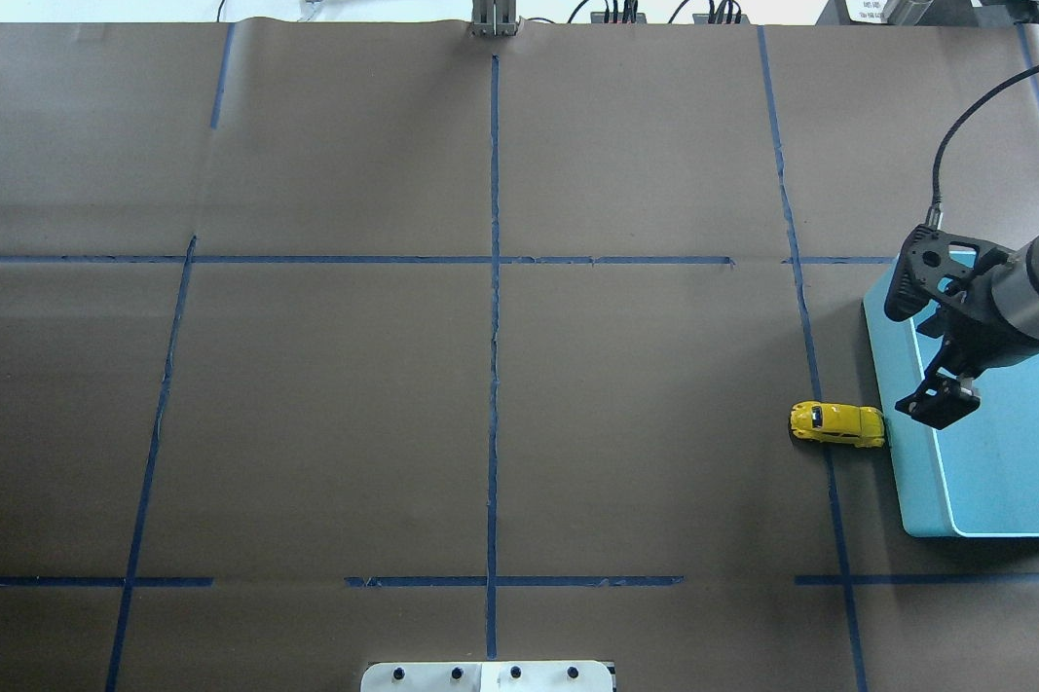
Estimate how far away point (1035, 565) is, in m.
0.766
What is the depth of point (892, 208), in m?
0.931
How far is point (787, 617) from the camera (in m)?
0.742
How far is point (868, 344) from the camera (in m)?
0.857
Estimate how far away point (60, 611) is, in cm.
73.8
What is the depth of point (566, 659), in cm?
72.0
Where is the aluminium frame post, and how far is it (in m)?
(493, 13), 0.990 m
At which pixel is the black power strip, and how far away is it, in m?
(731, 13), 1.128 m
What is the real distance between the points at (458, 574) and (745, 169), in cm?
65.8
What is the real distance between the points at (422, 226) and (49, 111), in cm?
57.4
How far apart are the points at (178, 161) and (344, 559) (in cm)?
59.3
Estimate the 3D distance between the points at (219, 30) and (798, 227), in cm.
89.4
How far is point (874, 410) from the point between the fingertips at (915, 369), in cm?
12.9
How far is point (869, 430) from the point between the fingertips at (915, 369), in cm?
12.9
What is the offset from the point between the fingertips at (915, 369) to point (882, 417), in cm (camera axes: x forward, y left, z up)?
11.8, -3.1, -6.1
